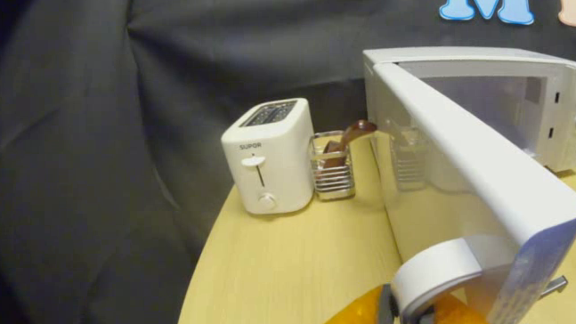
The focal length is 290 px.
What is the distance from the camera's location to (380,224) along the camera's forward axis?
44.6 centimetres

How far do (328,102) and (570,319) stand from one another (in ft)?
2.541

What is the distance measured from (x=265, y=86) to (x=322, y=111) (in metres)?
0.183

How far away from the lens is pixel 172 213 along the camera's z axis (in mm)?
888

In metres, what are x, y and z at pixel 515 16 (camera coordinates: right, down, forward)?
(0.679, -0.582, 0.602)

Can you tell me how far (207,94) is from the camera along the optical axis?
31.11 inches

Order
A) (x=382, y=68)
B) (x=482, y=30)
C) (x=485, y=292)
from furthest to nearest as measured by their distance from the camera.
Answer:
(x=482, y=30)
(x=382, y=68)
(x=485, y=292)

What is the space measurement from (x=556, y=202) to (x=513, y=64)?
0.419 m

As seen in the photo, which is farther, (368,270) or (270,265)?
(270,265)

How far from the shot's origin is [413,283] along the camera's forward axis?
10.2 centimetres

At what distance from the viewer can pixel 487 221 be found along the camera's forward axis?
83 mm

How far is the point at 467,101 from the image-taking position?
1.719ft

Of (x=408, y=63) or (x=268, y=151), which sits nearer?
(x=408, y=63)

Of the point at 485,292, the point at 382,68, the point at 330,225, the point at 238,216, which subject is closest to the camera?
the point at 485,292

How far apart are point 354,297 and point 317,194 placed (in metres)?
0.264

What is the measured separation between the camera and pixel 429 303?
0.095 metres

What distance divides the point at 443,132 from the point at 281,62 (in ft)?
2.243

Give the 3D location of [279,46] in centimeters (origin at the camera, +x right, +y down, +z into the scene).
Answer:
(-4.8, -34.8, 72.5)

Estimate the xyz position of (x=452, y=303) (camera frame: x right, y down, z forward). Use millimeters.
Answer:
(68, 74, 98)

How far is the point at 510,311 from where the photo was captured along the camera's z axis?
0.279 ft

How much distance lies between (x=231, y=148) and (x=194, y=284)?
25.8cm

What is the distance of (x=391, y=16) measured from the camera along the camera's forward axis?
66.9cm

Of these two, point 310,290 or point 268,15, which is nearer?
point 310,290
